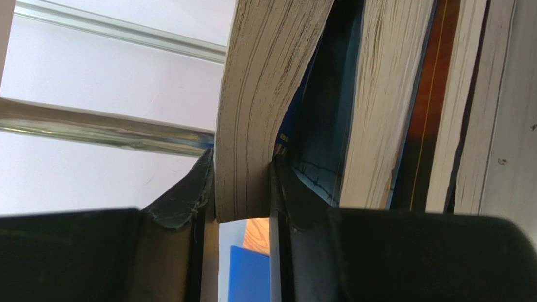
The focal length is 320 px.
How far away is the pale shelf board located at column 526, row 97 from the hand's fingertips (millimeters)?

135

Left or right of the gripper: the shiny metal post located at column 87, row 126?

left

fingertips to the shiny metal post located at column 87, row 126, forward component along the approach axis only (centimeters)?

6.8

